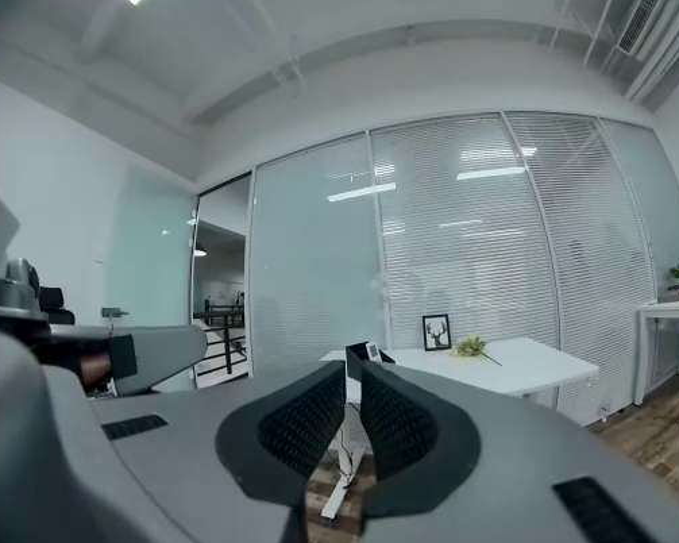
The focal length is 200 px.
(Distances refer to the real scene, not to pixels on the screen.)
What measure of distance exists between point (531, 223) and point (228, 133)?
10.842 feet

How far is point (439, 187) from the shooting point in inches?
48.35

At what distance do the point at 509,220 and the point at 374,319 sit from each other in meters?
1.093

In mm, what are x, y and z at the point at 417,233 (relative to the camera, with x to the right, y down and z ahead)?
(507, -249, 1253)

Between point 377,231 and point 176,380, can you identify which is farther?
point 176,380

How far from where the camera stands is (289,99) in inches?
73.20

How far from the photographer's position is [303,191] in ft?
5.295

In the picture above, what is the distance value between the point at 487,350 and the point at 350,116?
2.027 m

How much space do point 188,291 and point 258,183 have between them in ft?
4.774

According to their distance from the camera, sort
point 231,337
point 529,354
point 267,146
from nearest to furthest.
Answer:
point 529,354 → point 267,146 → point 231,337

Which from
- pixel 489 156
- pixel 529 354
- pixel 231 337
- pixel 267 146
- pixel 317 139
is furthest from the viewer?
pixel 231 337

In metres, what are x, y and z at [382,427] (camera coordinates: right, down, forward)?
(0.019, 0.074, 0.082)

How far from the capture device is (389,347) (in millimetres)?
1223

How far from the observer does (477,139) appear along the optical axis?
115.0 cm

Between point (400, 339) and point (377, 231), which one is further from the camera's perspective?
point (377, 231)

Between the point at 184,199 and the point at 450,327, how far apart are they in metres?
3.011

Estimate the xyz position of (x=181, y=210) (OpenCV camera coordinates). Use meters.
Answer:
(-1.898, -0.716, 2.065)

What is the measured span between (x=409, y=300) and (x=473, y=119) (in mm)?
1487

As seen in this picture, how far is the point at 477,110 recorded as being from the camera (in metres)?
1.125

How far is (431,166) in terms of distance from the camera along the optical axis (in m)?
1.261

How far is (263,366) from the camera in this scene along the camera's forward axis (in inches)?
61.52

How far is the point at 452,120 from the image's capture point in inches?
48.30

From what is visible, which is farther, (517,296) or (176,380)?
(176,380)
